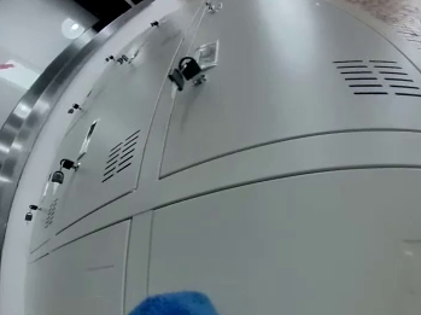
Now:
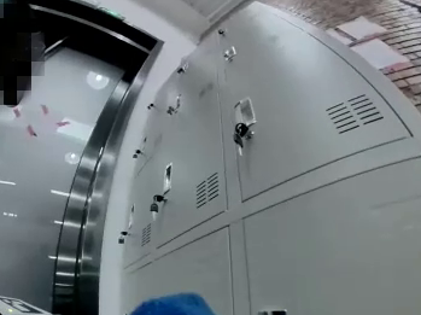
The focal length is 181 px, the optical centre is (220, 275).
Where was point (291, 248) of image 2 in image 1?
[226, 284]
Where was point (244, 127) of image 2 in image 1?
[194, 66]
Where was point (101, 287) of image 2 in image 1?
[2, 276]
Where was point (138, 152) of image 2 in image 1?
[75, 107]
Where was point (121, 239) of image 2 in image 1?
[29, 215]
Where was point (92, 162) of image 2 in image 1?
[25, 110]
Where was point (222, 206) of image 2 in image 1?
[131, 183]
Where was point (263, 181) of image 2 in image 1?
[199, 147]
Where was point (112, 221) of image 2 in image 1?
[26, 189]
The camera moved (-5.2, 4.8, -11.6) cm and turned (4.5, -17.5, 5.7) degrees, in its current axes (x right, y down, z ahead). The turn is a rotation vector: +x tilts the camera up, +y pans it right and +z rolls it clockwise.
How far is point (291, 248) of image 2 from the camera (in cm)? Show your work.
In image 1: (226, 284)
Lens distortion: small
Corrected for the turn = (226, 284) rotated by (-4.5, 17.5, -5.7) degrees = (286, 296)
Parallax in y = 296 - 248 = 48 px
Pixels from centre = 296 - 275 = 21 px
Depth = (focal length · move down - pixels from centre · move ahead) / parallax = (181 · 4.8 - 21 · (-11.6)) / 48 = (868.8 - (-243.6)) / 48 = 1112.4 / 48 = 23.2 cm
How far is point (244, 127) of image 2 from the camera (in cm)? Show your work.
In image 1: (194, 66)
Lens distortion: too large to triangulate
Estimated depth ≈ 27.6 cm
